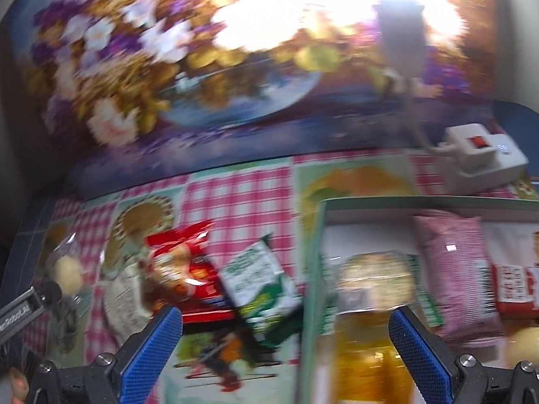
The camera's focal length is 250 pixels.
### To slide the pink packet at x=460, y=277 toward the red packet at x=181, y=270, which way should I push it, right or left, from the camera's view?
left

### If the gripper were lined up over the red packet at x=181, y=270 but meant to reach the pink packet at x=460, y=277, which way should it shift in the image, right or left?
right

